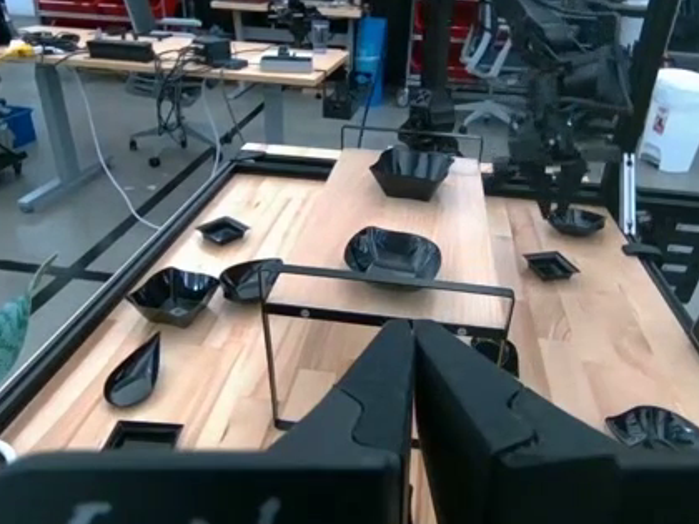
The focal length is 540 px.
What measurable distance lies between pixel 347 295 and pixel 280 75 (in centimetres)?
186.2

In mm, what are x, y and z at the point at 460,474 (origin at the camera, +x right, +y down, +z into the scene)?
(15, 30, 75)

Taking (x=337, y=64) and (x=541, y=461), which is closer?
(x=541, y=461)

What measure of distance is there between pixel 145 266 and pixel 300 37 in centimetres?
282.3

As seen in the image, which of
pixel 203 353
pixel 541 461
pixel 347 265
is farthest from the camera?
pixel 203 353

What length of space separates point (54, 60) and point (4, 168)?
1.11 m

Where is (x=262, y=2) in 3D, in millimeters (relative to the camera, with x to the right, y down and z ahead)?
(-631, -1880, 3887)

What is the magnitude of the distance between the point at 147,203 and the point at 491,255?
2582mm

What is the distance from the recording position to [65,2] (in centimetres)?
452.1

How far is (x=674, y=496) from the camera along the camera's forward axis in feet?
0.11

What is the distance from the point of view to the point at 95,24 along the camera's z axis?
448.2 centimetres

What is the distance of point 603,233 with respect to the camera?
91.0 cm

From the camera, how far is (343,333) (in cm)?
62.5

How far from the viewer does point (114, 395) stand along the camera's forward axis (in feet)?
1.78

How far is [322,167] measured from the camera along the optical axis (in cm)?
109.6

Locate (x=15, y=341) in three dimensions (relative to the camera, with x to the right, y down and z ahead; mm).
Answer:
(-221, 53, 362)

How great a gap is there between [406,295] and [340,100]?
2115mm

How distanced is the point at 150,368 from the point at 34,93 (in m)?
3.80

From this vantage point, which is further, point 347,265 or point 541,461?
point 347,265

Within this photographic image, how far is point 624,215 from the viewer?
922mm

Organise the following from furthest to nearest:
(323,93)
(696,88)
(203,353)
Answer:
(696,88), (323,93), (203,353)

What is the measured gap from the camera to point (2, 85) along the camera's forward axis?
3670 mm

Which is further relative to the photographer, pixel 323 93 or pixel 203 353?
pixel 323 93
